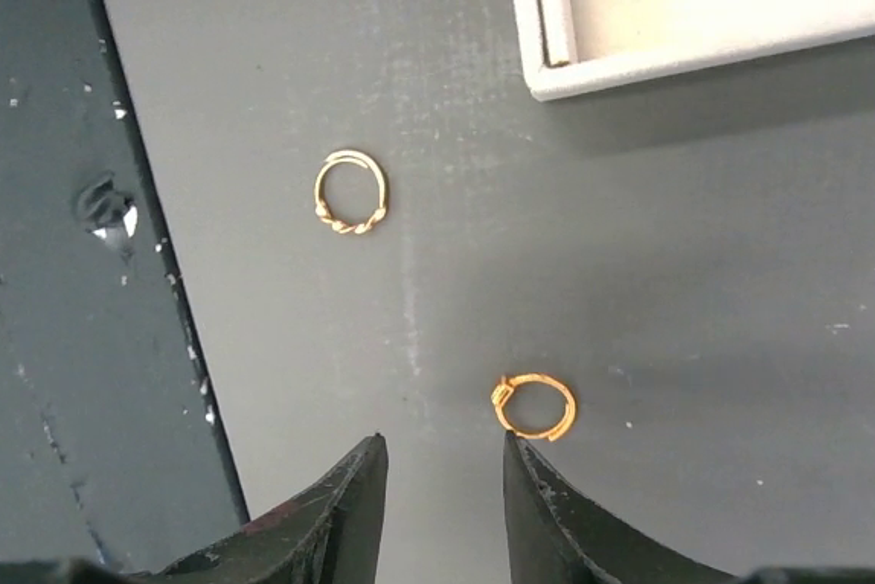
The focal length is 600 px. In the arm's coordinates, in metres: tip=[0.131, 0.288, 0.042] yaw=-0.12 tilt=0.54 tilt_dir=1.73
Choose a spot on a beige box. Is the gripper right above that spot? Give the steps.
Beige box: at (583, 46)
Going straight down, the gripper lands at: (463, 401)
Gap right in the picture ≈ 0.027 m
Gap up in the picture ≈ 0.094 m
Picture right, in the arm's axes = (cos(yaw), sin(yaw)) = (cos(-0.12), sin(-0.12)) = (0.993, -0.120)
Picture up, in the arm's axes = (-sin(yaw), cos(yaw)) = (0.120, 0.993)
Move = gap right * picture right + gap up * picture up = 0.027 * (0.993, -0.120) + 0.094 * (0.120, 0.993) = (0.038, 0.090) m
Target = tip + move = (0.131, 0.288) + (0.038, 0.090) = (0.169, 0.378) m
Length of the move = sqrt(0.038^2 + 0.090^2) = 0.098 m
Lined up (within 0.02 m)? 0.098 >= 0.02, so no
